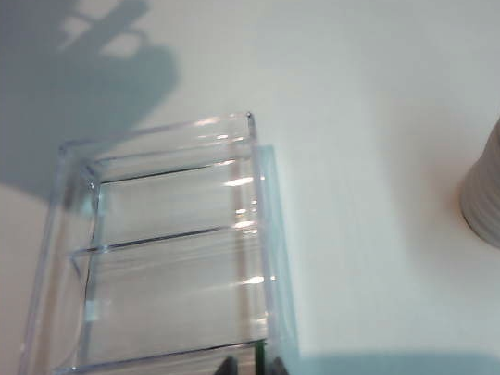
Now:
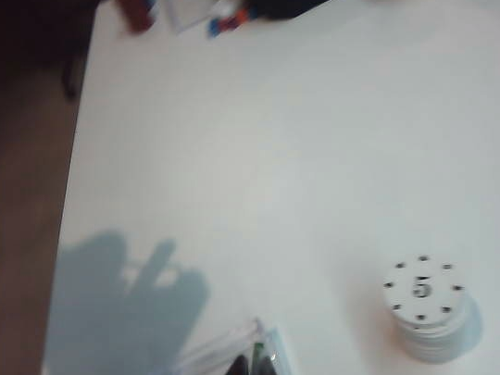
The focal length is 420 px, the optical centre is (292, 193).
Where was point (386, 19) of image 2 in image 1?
out of view
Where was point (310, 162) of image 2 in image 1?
out of view
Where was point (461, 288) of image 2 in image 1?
out of view
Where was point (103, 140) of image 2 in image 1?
out of view
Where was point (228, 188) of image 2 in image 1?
out of view
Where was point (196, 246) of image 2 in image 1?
[179, 18]
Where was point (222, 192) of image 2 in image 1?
out of view
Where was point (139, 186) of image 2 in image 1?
out of view
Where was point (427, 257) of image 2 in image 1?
out of view
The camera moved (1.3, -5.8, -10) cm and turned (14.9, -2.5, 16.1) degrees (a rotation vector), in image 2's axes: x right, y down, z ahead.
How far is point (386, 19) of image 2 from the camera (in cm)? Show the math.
In image 1: out of view, so can't triangulate
Depth by eye ≈ 46.9 cm
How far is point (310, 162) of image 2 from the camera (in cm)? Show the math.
In image 1: out of view, so can't triangulate
Depth by eye ≈ 36.6 cm
